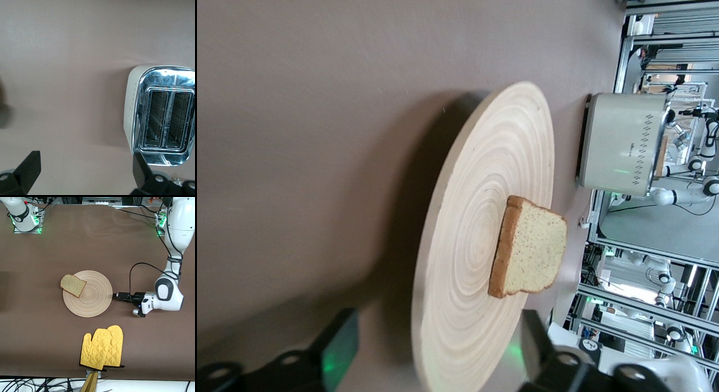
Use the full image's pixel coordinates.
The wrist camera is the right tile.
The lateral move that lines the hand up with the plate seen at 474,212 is 0.9 in to the right.
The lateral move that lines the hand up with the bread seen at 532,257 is 3.8 in to the right.
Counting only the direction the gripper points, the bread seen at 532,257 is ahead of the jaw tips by 8.5 in.
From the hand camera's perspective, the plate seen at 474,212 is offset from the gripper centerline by 1.6 in up.
